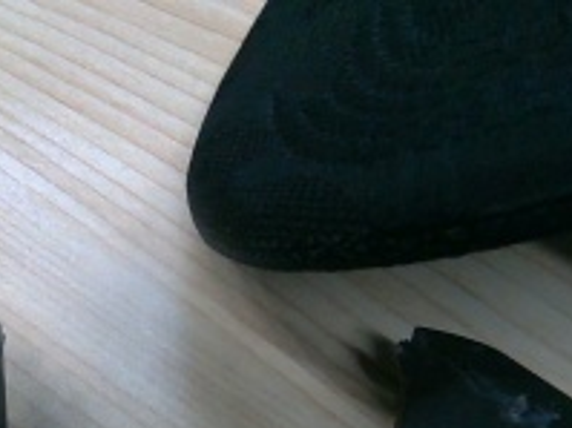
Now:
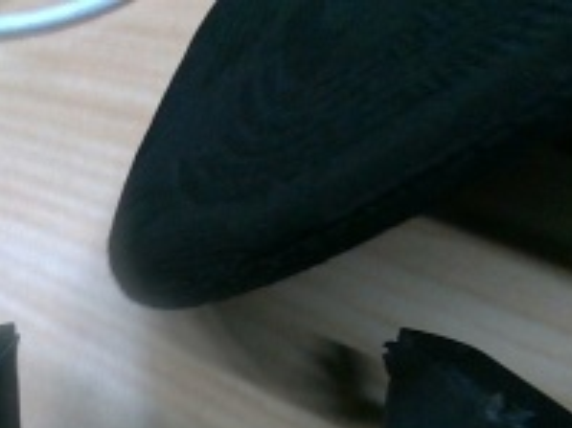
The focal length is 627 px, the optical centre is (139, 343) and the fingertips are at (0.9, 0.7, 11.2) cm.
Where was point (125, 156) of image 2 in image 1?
[206, 69]
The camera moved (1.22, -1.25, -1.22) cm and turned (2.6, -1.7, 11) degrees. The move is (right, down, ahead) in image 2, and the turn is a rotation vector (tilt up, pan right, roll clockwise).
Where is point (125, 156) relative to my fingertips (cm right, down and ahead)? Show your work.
Match in image 1: (206, 69)
Lens distortion: small
Without the rotation = (206, 69) rotated by (-2.6, 1.7, -11) degrees = (173, 92)
Disparity in y = 92 - 156 = -64 px
Pixels from centre = 92 - 343 = -251 px
Depth = (focal length × move down - pixels from centre × move ahead) / disparity = (627 × (-1.25) - (-251) × (-1.22)) / (-64) = (-783.75 - 306.22) / (-64) = -1089.97 / (-64) = 17.0 cm
Right of the camera = (x - centre x) × depth / focal length = (125 - 139) × 17.0 / 627 = -0.4 cm
Down from the camera = (y - centre y) × depth / focal length = (156 - 343) × 17.0 / 627 = -5.1 cm
From the fingertips = (right, down, depth) - fingertips = (-0.4, -5.1, 17.0) - (0.9, 0.7, 11.2) = (-1.3, -5.8, 5.8) cm
If I closed now, would that point be between the fingertips? no
